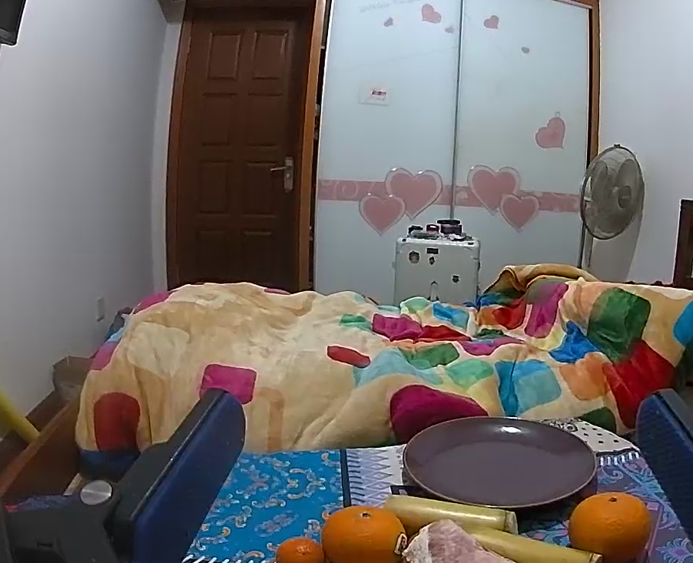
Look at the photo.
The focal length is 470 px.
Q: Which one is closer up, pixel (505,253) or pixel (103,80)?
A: pixel (103,80)
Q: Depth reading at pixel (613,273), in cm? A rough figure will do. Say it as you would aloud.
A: two hundred eleven centimetres
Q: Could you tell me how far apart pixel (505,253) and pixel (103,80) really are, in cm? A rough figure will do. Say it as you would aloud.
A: two hundred twenty-one centimetres
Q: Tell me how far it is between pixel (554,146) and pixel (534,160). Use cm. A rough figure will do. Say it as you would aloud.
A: fifteen centimetres
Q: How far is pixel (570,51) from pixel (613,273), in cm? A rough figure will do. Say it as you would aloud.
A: one hundred twenty-five centimetres
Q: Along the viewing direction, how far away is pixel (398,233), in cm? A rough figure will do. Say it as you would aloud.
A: two hundred thirty-two centimetres
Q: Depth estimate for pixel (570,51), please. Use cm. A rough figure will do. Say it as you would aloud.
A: two hundred sixteen centimetres
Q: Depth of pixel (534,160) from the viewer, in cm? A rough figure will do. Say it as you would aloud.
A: two hundred twenty-seven centimetres
